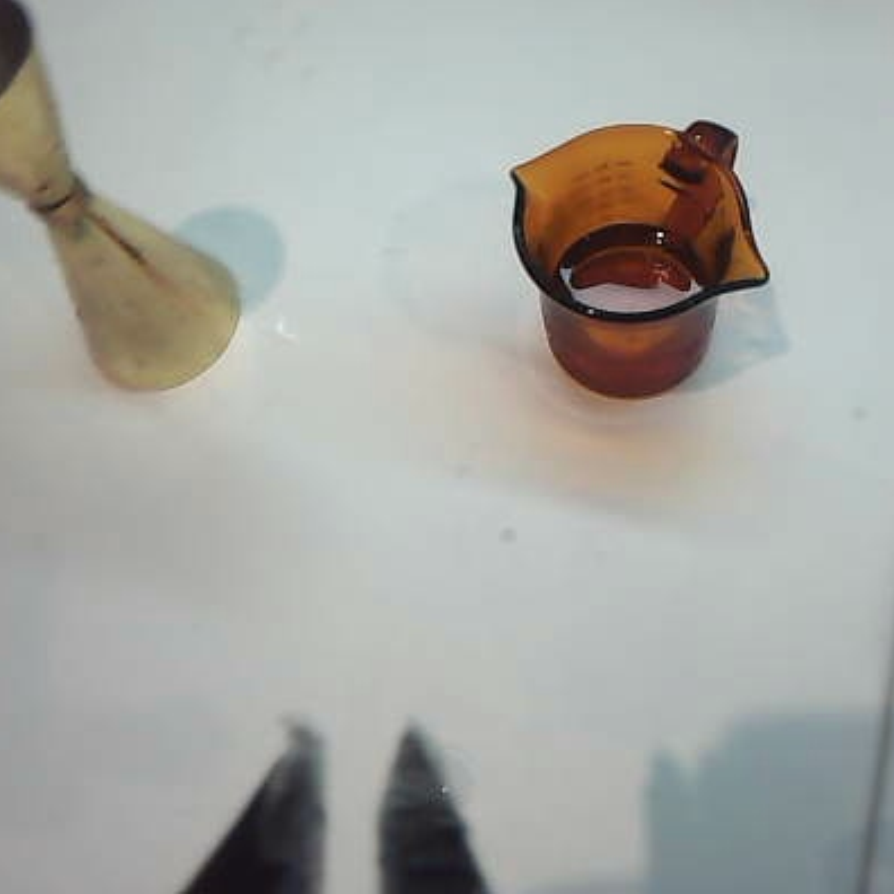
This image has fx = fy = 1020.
Operator: In this picture, the cup at [628, 260] is left of the gripper or right?
Robot: Relative to my fingers, the cup at [628, 260] is on my right.
Operator: Is the cup at [628, 260] beyond where the jaws end up after a 500 mm advance along their pointing direction?
Robot: Nope.
